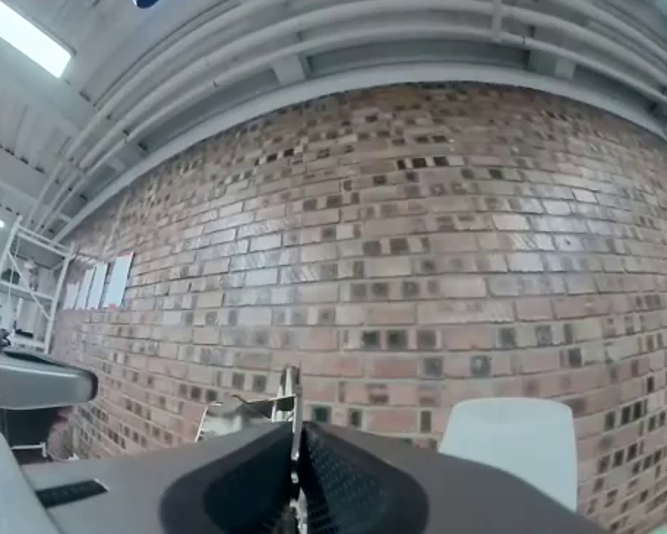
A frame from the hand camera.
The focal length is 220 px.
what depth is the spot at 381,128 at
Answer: 77.7 cm
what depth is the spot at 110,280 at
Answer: 83.5 cm
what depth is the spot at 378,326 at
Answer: 49.5 cm
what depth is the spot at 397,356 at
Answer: 45.9 cm
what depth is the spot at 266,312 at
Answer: 56.9 cm
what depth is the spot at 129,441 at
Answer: 45.5 cm
